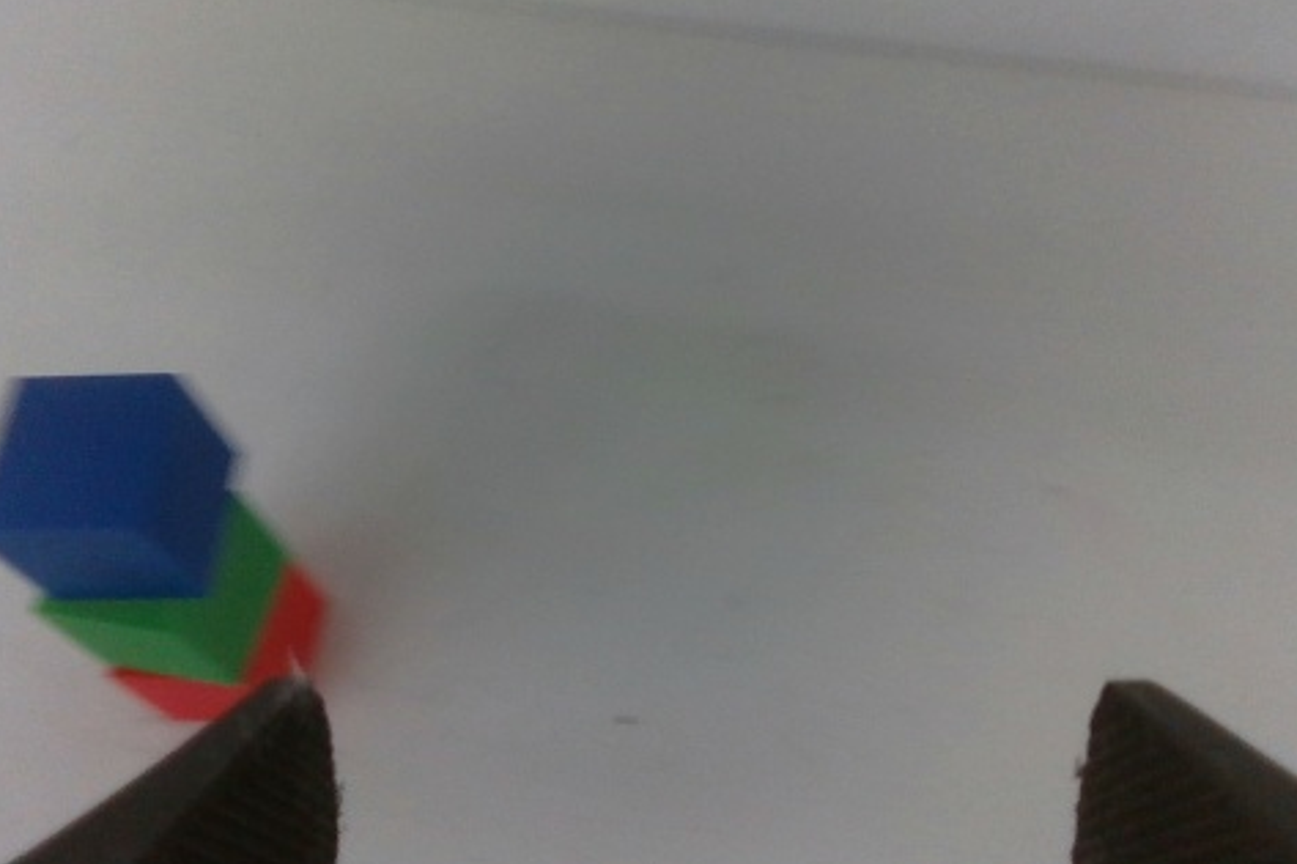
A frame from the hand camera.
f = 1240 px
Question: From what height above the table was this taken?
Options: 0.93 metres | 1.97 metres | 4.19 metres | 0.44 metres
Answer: 0.44 metres

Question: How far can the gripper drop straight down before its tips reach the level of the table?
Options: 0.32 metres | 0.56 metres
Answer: 0.32 metres

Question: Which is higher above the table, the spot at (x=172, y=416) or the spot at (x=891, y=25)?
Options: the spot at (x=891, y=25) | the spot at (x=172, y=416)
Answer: the spot at (x=172, y=416)

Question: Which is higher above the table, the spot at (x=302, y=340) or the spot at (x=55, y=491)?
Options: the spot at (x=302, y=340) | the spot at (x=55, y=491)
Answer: the spot at (x=55, y=491)

